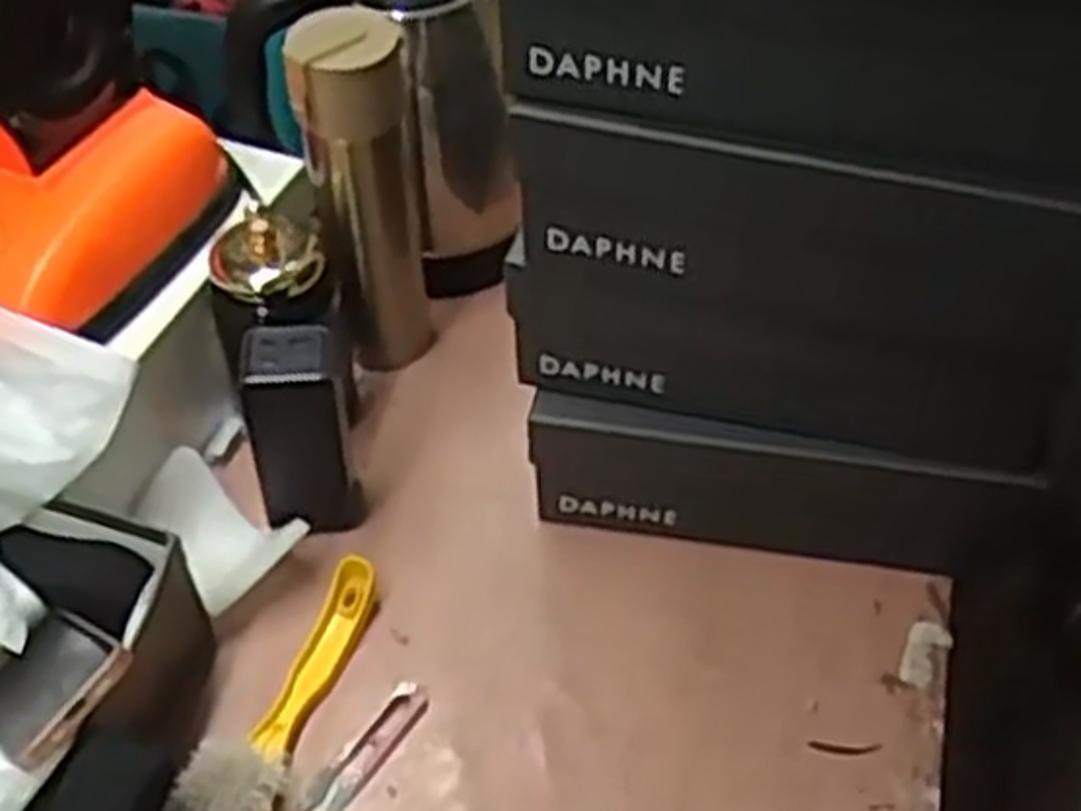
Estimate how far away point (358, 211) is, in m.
0.829
